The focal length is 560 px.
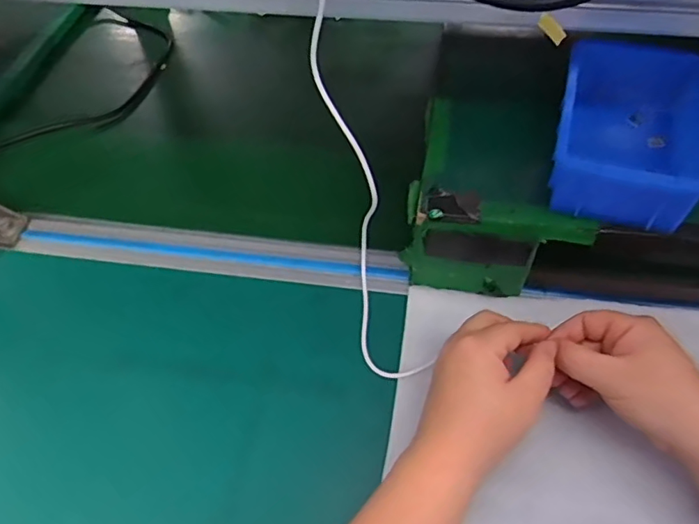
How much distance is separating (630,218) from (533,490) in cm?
19.7

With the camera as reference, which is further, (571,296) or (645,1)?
(571,296)

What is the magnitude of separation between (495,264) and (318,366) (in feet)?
0.544

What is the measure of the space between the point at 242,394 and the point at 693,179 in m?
0.363

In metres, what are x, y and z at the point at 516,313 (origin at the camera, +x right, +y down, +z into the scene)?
(0.142, 0.043, 0.469)

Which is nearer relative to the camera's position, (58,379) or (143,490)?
(143,490)

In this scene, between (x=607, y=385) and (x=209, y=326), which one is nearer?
(x=607, y=385)

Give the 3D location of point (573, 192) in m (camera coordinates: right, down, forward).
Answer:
(0.152, -0.047, 0.374)

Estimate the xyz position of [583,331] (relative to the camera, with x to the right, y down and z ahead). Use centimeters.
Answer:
(16.5, 4.9, 39.2)

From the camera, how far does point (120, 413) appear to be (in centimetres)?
46.7

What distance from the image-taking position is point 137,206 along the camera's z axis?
0.709 m

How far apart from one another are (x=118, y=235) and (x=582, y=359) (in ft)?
1.392

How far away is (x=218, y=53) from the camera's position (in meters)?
0.754

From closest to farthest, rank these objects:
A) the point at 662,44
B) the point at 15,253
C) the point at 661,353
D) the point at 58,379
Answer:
the point at 661,353
the point at 662,44
the point at 58,379
the point at 15,253

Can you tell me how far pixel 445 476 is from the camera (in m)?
0.340

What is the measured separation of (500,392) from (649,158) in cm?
23.4

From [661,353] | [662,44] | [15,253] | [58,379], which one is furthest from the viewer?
[15,253]

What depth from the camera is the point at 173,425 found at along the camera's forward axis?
46.3 centimetres

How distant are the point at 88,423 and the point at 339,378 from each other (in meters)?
0.211

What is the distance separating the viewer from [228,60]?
2.465 feet

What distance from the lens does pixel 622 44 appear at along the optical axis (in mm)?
416

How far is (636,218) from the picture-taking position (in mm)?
371

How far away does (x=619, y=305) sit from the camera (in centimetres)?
46.5
